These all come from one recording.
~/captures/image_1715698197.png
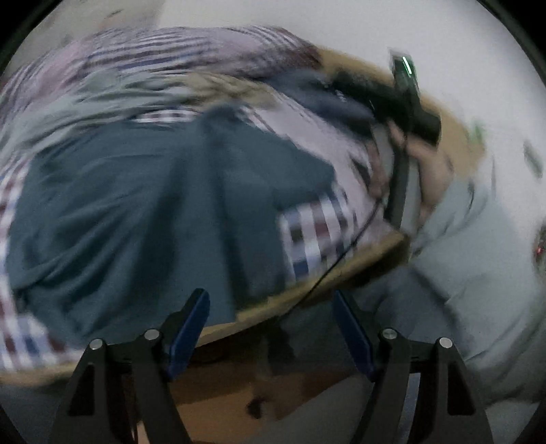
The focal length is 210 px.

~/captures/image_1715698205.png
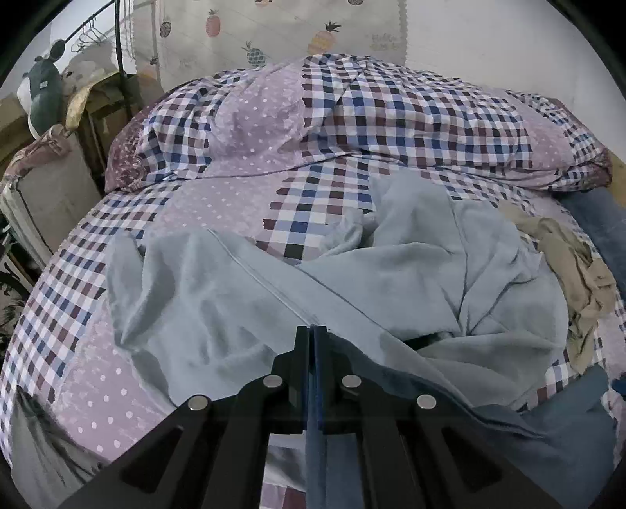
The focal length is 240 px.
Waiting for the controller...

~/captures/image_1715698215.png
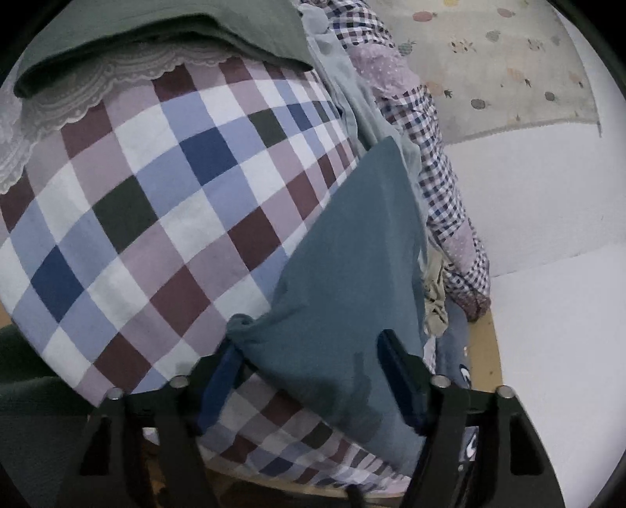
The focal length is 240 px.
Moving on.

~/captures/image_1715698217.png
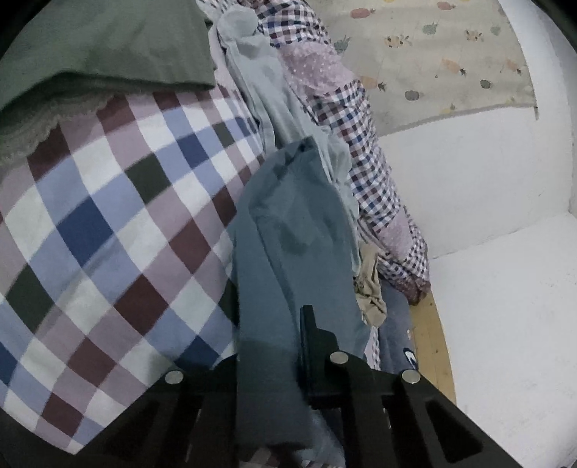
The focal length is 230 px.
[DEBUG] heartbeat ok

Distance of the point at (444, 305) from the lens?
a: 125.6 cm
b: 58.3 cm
a

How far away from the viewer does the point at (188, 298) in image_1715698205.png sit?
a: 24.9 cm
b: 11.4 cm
a

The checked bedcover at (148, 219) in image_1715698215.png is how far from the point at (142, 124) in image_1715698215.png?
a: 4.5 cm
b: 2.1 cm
a

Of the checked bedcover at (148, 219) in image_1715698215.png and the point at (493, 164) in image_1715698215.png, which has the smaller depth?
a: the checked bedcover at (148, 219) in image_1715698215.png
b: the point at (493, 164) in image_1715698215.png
a

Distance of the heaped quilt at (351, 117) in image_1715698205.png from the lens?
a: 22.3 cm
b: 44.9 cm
b

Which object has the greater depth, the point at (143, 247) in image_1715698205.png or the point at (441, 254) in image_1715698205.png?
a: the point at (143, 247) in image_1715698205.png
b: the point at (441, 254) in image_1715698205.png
a

